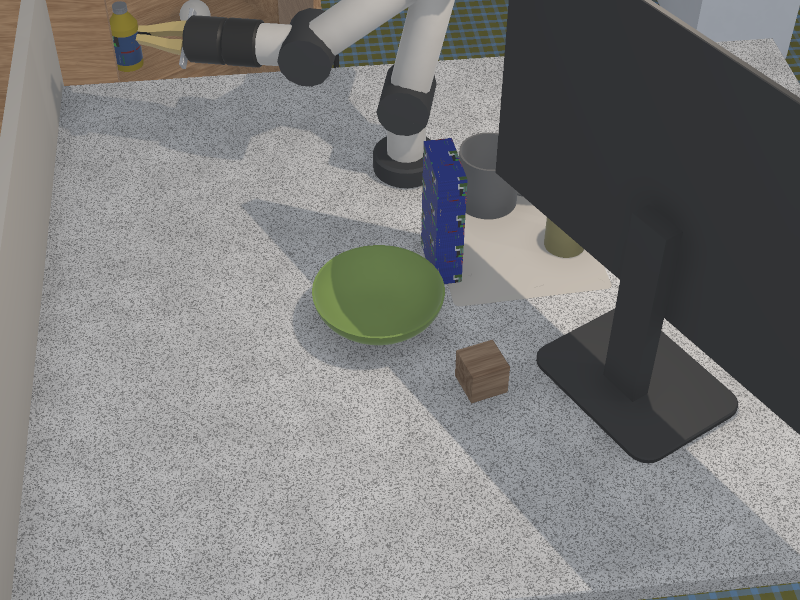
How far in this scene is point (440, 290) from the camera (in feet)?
5.497

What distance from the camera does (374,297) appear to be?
5.621 ft

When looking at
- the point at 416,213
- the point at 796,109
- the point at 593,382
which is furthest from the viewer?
the point at 416,213

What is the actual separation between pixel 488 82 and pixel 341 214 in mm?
399

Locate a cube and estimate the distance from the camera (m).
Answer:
[482, 371], 1.558 m

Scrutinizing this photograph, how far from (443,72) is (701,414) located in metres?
0.794

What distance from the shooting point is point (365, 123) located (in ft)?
6.537

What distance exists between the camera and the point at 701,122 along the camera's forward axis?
1302 millimetres

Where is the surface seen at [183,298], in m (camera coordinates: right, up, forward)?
(-0.291, 0.002, 1.715)

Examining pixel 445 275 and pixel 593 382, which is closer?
pixel 593 382

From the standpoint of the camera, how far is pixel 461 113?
2.013 meters

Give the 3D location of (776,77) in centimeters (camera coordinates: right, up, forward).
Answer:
(61.6, 36.4, 208.8)

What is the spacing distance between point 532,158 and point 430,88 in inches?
10.83

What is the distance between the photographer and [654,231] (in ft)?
4.589

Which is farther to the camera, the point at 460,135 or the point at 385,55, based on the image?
the point at 385,55

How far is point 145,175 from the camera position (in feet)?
6.228

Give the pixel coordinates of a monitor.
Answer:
(659,211)

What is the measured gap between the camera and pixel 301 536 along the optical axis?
144.6cm

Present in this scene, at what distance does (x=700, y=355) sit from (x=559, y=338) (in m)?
0.183
